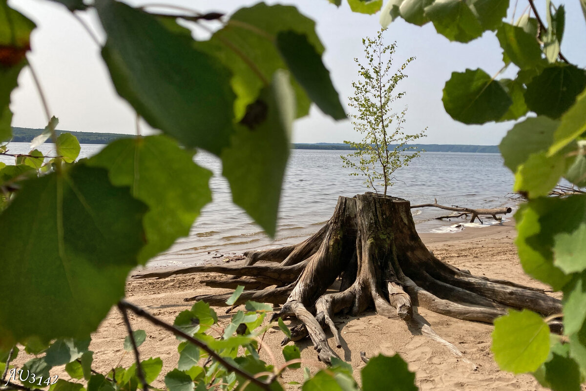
the exposed tree root seen at (369, 277) depth value:
296 centimeters.
the exposed tree root seen at (369, 277) estimated length:
280 centimeters.
